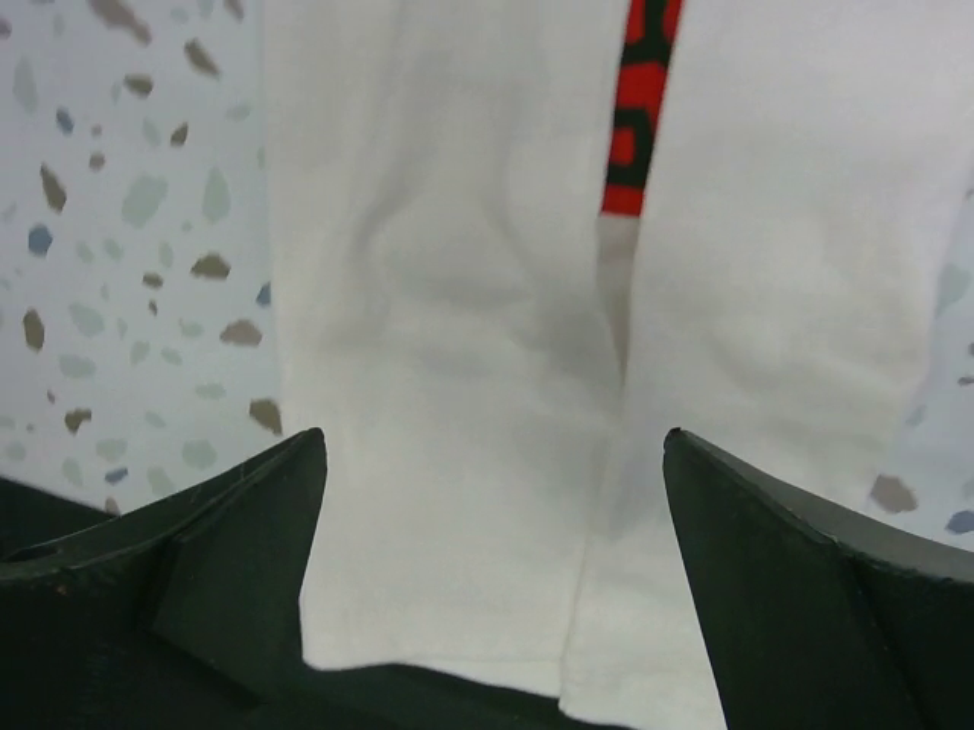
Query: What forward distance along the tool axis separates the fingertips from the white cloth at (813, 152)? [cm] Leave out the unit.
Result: 9.8
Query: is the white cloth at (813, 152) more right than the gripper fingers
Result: Yes
